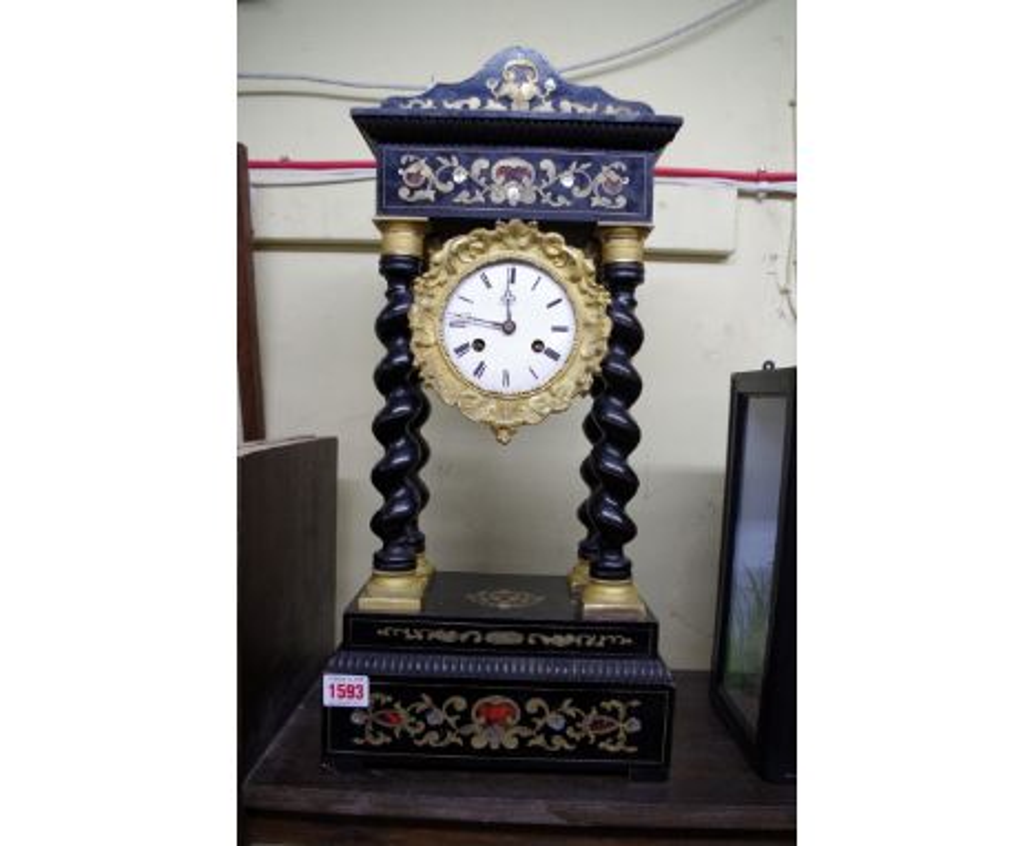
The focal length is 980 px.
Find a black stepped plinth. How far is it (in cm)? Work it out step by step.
Pixel: (501, 685)
Edge pixels: (328, 672), (674, 689)
Size in pixels = √((674 - 328)² + (689 - 672)²) = 346 px
True size ≈ 22.5 cm
Distance = focal length · true size / size in pixels = 980 · 22.5 / 346 = 63.7 cm
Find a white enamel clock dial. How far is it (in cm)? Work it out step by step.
Pixel: (508, 328)
Edge pixels: (446, 306), (572, 348)
Size in pixels = √((572 - 446)² + (348 - 306)²) = 133 px
True size ≈ 8.9 cm
Distance = focal length · true size / size in pixels = 980 · 8.9 / 133 = 65.6 cm
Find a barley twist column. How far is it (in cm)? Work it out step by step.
Pixel: (399, 430)
Edge pixels: (395, 607), (399, 218)
Size in pixels = √((399 - 395)² + (607 - 218)²) = 389 px
True size ≈ 26.4 cm
Distance = focal length · true size / size in pixels = 980 · 26.4 / 389 = 66.5 cm
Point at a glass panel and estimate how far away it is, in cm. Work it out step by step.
Pixel: (753, 552)
Edge pixels: (753, 734), (767, 397)
Size in pixels = √((767 - 753)² + (734 - 397)²) = 337 px
True size ≈ 24.8 cm
Distance = focal length · true size / size in pixels = 980 · 24.8 / 337 = 72.1 cm
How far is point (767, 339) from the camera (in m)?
0.862
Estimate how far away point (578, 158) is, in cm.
65.5
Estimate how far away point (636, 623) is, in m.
0.650
